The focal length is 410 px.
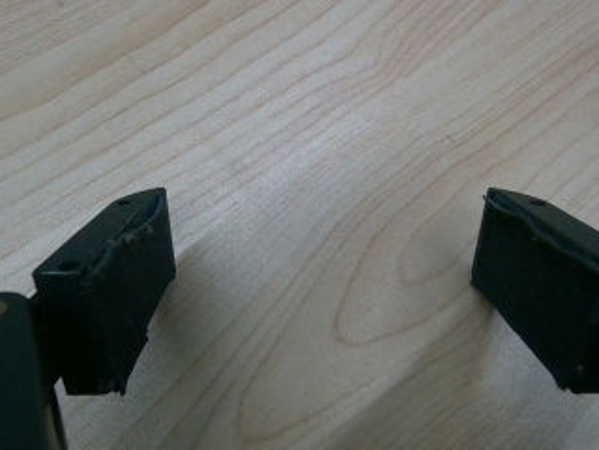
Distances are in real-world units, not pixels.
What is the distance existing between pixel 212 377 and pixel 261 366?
1.1 cm

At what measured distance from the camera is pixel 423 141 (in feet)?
0.390

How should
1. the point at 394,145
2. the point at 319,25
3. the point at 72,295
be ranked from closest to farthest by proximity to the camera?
1. the point at 72,295
2. the point at 394,145
3. the point at 319,25

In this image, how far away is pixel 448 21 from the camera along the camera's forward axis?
140 millimetres

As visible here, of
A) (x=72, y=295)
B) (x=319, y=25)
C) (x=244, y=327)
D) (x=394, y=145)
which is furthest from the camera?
(x=319, y=25)

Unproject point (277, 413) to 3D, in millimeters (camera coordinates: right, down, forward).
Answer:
(-5, 41, 89)

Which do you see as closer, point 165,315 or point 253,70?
point 165,315

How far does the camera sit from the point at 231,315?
98 mm

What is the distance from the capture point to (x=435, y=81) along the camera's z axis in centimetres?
12.9

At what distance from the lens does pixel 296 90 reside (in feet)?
0.415

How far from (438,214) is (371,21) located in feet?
0.246

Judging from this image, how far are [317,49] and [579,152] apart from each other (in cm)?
8.6

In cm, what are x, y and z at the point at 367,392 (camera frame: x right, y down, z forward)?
(1.5, 3.8, 9.1)

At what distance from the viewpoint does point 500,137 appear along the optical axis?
0.393 feet

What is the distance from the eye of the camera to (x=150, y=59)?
132mm

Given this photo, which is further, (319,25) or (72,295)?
(319,25)

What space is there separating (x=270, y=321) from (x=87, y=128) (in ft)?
0.262

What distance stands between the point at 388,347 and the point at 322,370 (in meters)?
0.016

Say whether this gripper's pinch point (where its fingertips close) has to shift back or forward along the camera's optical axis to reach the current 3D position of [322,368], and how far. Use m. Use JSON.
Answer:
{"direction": "back", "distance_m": 0.019}

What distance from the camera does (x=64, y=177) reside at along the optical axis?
4.46 inches

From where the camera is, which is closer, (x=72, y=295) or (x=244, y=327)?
(x=72, y=295)

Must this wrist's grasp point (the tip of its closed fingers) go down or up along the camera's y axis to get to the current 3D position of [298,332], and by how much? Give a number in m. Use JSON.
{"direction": "down", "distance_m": 0.023}

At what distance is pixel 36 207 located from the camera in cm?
10.9

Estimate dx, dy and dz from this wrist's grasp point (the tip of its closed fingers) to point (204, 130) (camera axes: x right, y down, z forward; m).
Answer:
(-0.037, -0.030, 0.009)

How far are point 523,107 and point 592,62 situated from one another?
3.3 cm

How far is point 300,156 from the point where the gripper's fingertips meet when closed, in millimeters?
24

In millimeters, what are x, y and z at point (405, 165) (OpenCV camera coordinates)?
(30, -17, 115)
